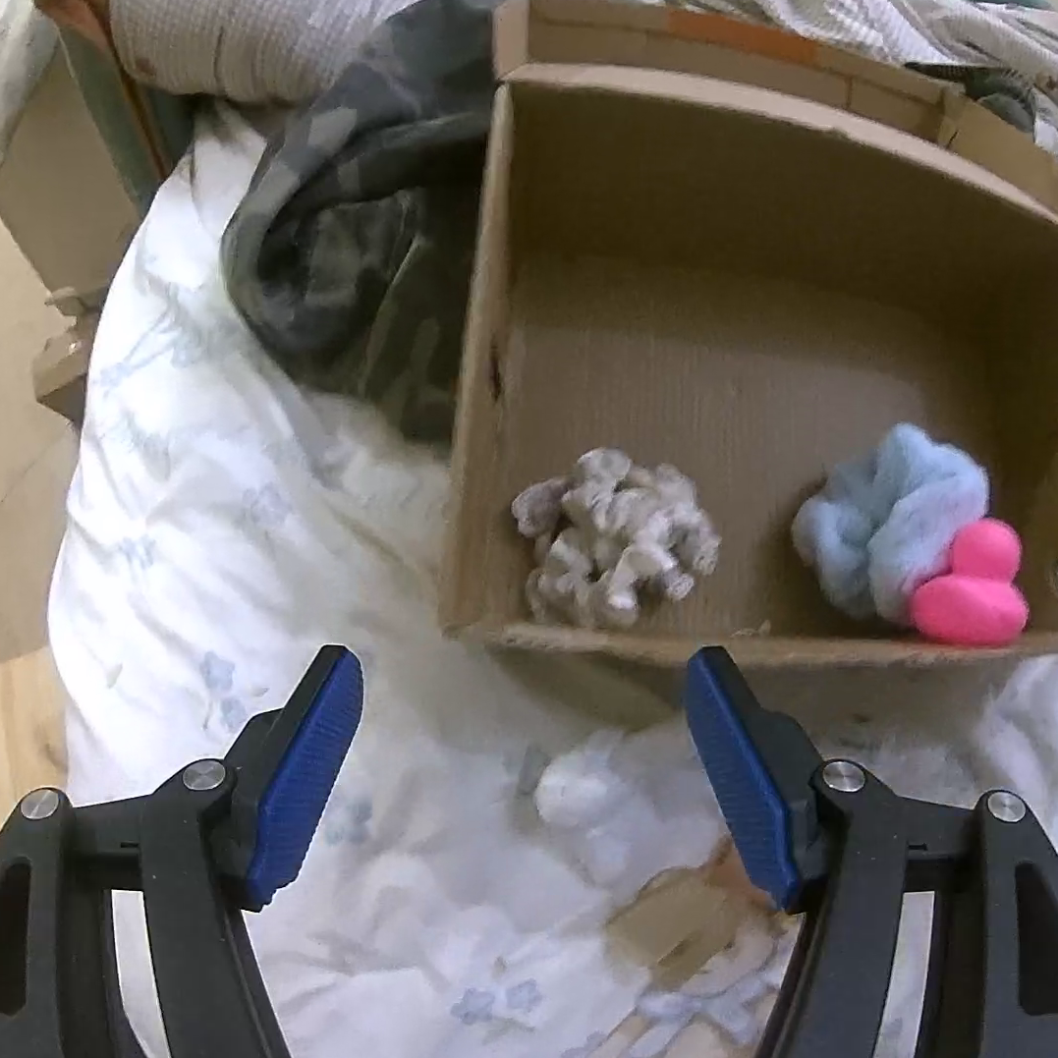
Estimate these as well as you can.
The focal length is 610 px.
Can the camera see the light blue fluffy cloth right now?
yes
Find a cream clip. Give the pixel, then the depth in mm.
not in frame
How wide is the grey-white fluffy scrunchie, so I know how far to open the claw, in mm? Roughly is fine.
74 millimetres
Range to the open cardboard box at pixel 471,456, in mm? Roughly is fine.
153 millimetres
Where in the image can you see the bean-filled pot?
no bean-filled pot in this image
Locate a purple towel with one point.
no purple towel in this image
